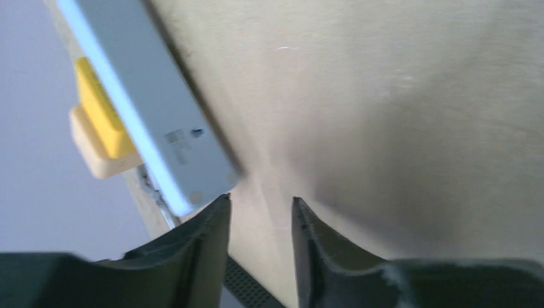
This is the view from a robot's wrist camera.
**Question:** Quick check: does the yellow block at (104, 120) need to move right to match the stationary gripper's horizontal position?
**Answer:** yes

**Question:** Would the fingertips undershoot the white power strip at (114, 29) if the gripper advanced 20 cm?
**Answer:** no

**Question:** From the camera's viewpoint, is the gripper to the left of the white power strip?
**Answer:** no

